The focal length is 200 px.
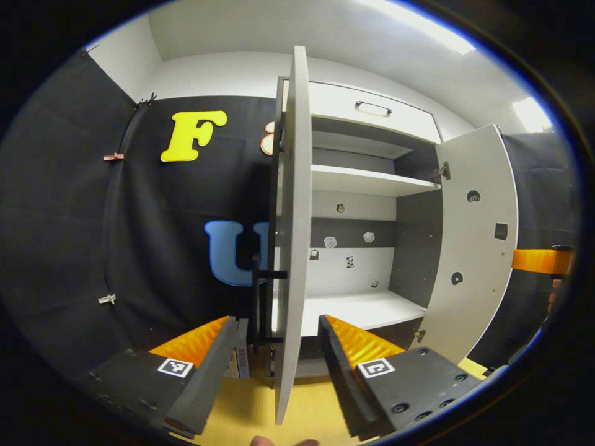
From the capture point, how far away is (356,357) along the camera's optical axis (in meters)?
0.074

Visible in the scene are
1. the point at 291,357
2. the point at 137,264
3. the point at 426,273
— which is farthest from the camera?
the point at 137,264

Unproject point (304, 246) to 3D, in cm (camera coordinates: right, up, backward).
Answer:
(0.5, -2.0, -15.1)

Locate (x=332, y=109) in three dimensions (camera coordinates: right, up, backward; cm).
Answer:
(8.9, 30.7, -40.3)

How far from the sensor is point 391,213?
708mm

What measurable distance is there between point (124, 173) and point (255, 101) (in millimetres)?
675

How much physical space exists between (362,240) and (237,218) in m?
0.464

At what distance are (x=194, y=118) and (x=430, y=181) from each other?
918 millimetres

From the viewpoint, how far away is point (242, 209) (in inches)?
28.75

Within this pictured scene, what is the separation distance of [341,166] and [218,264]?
0.607m

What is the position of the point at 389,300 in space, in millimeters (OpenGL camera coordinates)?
(322, -300, -593)

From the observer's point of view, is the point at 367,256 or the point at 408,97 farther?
the point at 408,97

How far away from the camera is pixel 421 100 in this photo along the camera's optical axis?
3.302 feet

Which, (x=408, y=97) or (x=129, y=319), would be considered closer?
(x=129, y=319)

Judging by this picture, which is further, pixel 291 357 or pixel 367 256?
pixel 367 256

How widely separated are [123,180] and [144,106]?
1.443ft

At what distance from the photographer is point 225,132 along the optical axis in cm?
70.5

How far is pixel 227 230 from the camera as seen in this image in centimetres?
71.2

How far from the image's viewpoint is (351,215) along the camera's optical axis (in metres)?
0.681

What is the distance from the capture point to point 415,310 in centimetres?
47.8

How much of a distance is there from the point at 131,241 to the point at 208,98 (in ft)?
2.545

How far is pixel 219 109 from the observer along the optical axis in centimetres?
69.3

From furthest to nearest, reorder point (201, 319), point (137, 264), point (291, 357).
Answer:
1. point (201, 319)
2. point (137, 264)
3. point (291, 357)
